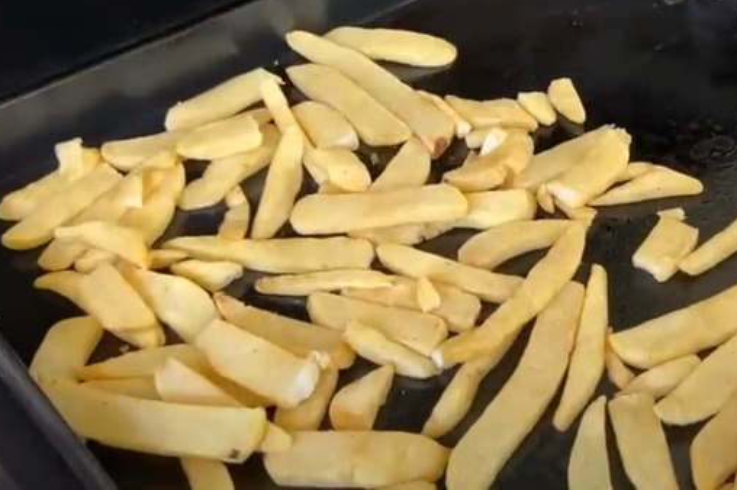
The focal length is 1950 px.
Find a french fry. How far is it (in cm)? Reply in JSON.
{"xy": [158, 424], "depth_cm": 90.9}
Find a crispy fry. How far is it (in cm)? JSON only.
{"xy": [280, 252], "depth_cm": 100.3}
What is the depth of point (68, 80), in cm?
106.4
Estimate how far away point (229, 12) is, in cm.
112.1
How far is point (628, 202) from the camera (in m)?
1.062
